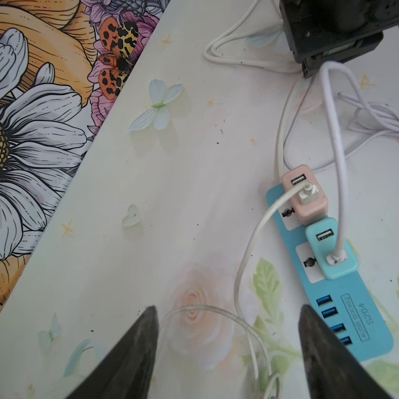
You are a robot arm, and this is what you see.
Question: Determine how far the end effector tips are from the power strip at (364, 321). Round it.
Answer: About 15 centimetres from the power strip at (364, 321).

